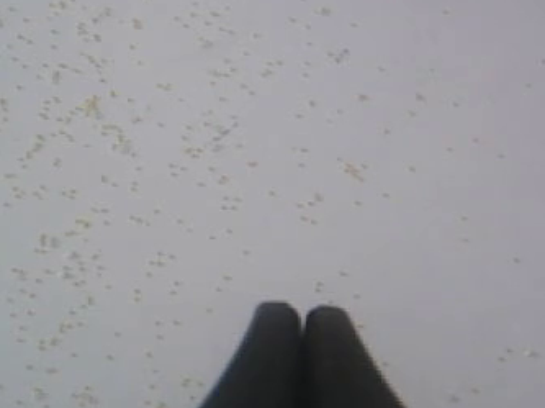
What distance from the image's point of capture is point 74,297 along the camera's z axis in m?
0.359

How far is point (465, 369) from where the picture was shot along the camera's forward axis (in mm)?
350

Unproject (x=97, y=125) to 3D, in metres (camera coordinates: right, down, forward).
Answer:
(-0.080, -0.036, 0.375)

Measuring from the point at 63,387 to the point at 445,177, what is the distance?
0.630 feet

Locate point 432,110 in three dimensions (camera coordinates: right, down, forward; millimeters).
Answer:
(75, -44, 375)

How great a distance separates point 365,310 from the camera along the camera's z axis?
0.356 meters

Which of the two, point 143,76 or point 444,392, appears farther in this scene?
point 143,76

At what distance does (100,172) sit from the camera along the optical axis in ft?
1.216

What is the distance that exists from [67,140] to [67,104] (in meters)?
0.017

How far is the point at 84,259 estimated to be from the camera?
36.3 cm

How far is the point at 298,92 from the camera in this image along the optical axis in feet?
1.238

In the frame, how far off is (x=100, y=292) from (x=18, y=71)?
11.1 cm

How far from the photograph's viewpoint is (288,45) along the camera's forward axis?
38.2cm

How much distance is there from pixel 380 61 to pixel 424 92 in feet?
0.084

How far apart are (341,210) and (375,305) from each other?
45 mm

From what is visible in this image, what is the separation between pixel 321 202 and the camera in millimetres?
366

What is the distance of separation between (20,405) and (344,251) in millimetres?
153

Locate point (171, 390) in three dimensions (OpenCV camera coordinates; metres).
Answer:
(-0.043, 0.080, 0.350)

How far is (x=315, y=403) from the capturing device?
0.097 m
